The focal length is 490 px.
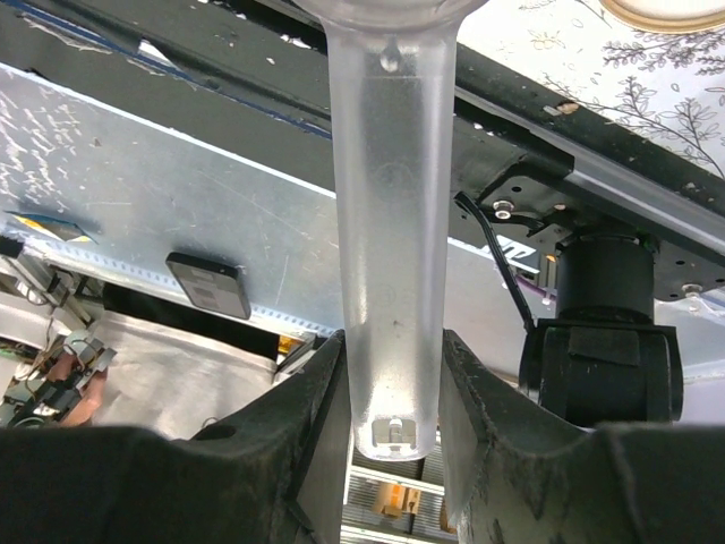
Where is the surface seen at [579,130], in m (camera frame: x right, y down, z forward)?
(0.130, -0.085, 0.285)

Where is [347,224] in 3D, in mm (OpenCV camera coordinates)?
(-3, -10, 106)

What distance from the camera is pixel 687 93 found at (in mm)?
224

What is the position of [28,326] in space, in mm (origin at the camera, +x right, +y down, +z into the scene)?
(-569, 94, 872)

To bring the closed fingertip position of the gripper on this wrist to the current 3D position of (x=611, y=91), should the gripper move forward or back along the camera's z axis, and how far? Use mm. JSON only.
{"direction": "forward", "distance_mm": 86}

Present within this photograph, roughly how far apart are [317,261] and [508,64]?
0.296m

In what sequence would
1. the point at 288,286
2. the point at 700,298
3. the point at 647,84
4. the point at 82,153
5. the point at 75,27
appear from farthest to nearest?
the point at 288,286, the point at 82,153, the point at 700,298, the point at 75,27, the point at 647,84

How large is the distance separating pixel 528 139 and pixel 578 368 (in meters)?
0.136

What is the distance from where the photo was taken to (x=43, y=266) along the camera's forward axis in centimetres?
72.3

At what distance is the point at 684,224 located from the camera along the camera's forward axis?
1.034ft

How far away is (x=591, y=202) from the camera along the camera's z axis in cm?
30.5

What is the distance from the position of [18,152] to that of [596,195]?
1.515 ft

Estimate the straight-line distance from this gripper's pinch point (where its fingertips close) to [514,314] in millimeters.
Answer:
385

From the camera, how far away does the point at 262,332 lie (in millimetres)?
989

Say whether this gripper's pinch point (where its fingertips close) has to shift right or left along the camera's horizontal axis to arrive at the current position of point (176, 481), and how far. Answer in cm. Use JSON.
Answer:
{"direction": "left", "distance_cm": 2.4}

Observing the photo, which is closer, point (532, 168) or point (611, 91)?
point (611, 91)

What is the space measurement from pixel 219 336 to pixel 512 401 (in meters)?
0.917

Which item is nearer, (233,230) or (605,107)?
(605,107)

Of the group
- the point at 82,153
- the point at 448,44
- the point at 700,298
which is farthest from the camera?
the point at 82,153

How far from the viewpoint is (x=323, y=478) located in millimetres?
80

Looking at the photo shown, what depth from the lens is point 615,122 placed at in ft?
0.822

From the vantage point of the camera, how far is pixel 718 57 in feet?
0.670

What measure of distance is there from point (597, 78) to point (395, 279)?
0.187 meters

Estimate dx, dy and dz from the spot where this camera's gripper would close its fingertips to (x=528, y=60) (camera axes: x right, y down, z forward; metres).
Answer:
(0.070, -0.122, 0.083)

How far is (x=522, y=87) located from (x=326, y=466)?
0.248 m

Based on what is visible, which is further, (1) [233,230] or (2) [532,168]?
(1) [233,230]

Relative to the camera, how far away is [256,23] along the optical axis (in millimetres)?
252
